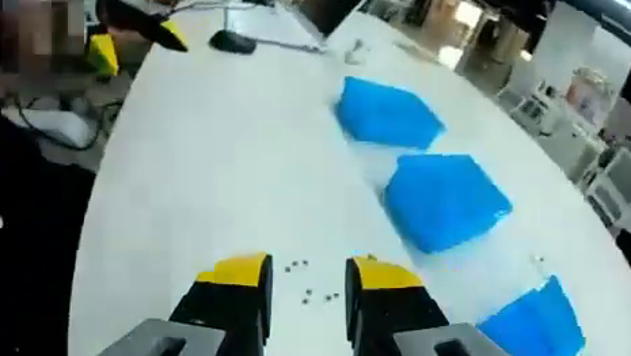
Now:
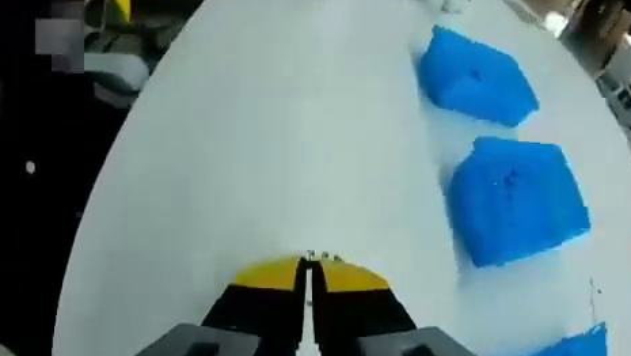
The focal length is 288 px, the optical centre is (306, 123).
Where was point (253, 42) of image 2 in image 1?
[193, 102]
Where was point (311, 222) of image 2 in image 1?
[284, 242]
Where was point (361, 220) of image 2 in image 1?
[323, 234]
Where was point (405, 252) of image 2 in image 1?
[365, 252]
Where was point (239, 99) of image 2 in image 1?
[195, 151]
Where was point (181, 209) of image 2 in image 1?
[168, 249]
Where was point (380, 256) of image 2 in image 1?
[347, 258]
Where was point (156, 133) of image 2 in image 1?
[126, 185]
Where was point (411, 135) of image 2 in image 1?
[343, 165]
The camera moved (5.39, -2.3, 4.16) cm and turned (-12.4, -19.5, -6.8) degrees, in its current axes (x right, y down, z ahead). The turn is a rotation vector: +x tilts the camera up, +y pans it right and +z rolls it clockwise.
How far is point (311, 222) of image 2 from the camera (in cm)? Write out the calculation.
Match in image 1: (284, 242)
Lens distortion: too large to triangulate
Depth by eye ~ 22.0 cm
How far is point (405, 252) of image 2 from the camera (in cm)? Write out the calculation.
Match in image 1: (365, 252)
Lens distortion: too large to triangulate
Depth by eye ~ 21.3 cm
